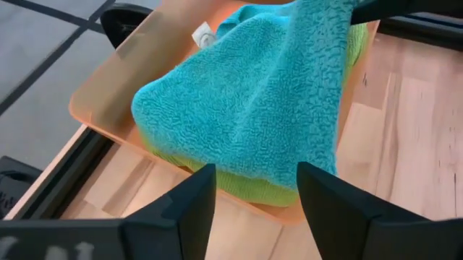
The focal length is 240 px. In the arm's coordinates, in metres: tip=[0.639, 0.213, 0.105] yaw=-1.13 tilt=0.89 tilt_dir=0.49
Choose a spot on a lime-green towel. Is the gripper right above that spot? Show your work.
Lime-green towel: at (252, 189)
Going straight down, the gripper lands at: (254, 201)
Error right in the image ≈ -0.001 m
Error up in the image ≈ 0.006 m
Image right, in the arm's axes = (cos(yaw), sin(yaw)) = (cos(-1.13), sin(-1.13)) = (0.427, -0.904)
Image up, in the arm's axes = (-sin(yaw), cos(yaw)) = (0.904, 0.427)
Move = error right * image right + error up * image up = -0.001 * (0.427, -0.904) + 0.006 * (0.904, 0.427) = (0.005, 0.003) m
Target = tip + move = (0.639, 0.213) + (0.005, 0.003) = (0.644, 0.216) m
Distance to move = sqrt(0.005^2 + 0.003^2) = 0.006 m
Lined up (within 0.02 m)? 0.006 < 0.02, so yes
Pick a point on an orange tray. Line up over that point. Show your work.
Orange tray: at (95, 94)
Going straight down, the gripper lands at: (254, 201)
Error right in the image ≈ -0.118 m
Error up in the image ≈ 0.076 m
Image right, in the arm's axes = (cos(yaw), sin(yaw)) = (cos(-1.13), sin(-1.13)) = (0.427, -0.904)
Image up, in the arm's axes = (-sin(yaw), cos(yaw)) = (0.904, 0.427)
Move = error right * image right + error up * image up = -0.118 * (0.427, -0.904) + 0.076 * (0.904, 0.427) = (0.018, 0.139) m
Target = tip + move = (0.639, 0.213) + (0.018, 0.139) = (0.657, 0.352) m
Distance to move = sqrt(0.018^2 + 0.139^2) = 0.140 m
Lined up to begin with (within 0.02 m)? 0.140 >= 0.02, so no
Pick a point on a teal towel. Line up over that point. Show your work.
Teal towel: at (246, 94)
Going straight down, the gripper lands at: (254, 201)
Error right in the image ≈ -0.002 m
Error up in the image ≈ 0.063 m
Image right, in the arm's axes = (cos(yaw), sin(yaw)) = (cos(-1.13), sin(-1.13)) = (0.427, -0.904)
Image up, in the arm's axes = (-sin(yaw), cos(yaw)) = (0.904, 0.427)
Move = error right * image right + error up * image up = -0.002 * (0.427, -0.904) + 0.063 * (0.904, 0.427) = (0.056, 0.029) m
Target = tip + move = (0.639, 0.213) + (0.056, 0.029) = (0.695, 0.242) m
Distance to move = sqrt(0.056^2 + 0.029^2) = 0.063 m
Lined up to begin with (within 0.02 m)? 0.063 >= 0.02, so no
